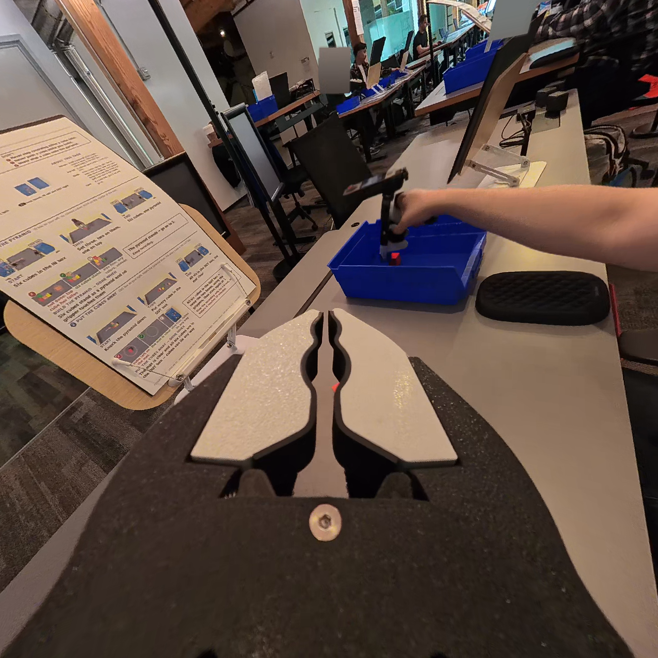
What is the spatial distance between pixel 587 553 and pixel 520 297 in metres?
0.362

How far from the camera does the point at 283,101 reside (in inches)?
99.55

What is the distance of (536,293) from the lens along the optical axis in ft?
1.586

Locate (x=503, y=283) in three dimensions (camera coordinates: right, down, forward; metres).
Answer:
(0.333, -0.086, 0.527)

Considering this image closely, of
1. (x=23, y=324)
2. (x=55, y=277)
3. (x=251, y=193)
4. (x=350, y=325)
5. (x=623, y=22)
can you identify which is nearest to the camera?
(x=350, y=325)

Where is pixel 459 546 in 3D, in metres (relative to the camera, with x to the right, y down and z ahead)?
(0.022, 0.037, 0.047)

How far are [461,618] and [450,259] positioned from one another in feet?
2.351

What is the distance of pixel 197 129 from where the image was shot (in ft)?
15.043

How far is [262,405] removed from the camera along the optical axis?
0.077 m

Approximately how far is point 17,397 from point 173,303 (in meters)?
3.646

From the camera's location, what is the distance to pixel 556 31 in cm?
144.0

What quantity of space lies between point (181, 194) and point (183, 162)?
0.116 meters

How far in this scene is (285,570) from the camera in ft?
0.143

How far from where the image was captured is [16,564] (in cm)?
132.8

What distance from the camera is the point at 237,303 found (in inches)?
21.97

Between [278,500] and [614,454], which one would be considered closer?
[278,500]

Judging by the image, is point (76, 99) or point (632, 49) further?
point (76, 99)

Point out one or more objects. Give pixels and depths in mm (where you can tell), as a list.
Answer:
- instruction board (107,267): 430 mm
- blue bin (402,284): 573 mm
- grey table (498,427)
- red cube (394,258)
